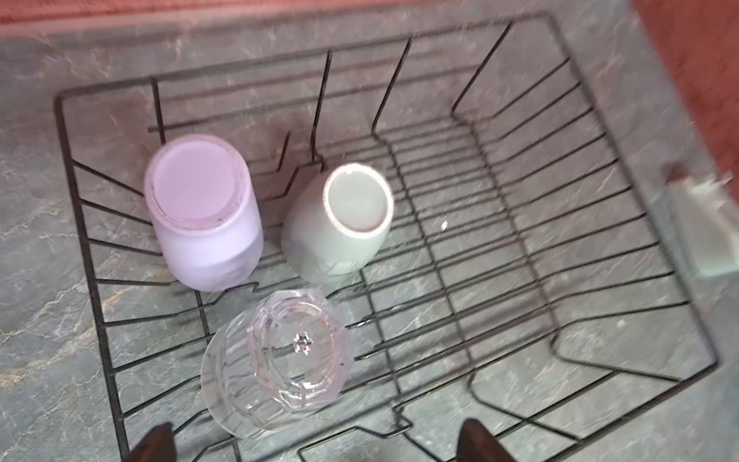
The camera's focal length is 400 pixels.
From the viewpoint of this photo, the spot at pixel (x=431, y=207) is 0.45 meters away.
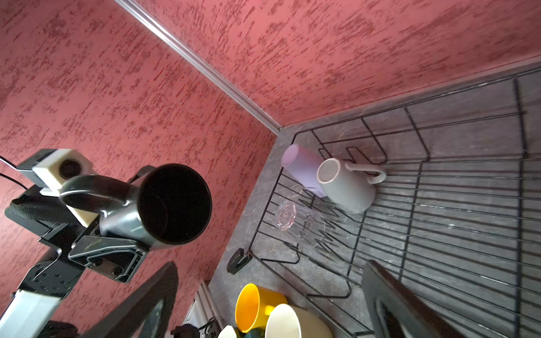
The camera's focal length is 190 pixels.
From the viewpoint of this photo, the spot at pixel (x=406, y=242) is 0.32 meters away.
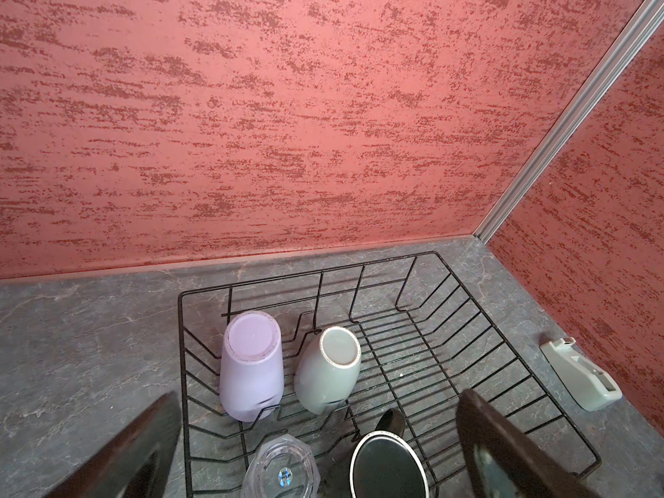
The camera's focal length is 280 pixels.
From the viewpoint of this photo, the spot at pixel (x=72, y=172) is 0.36 meters away.
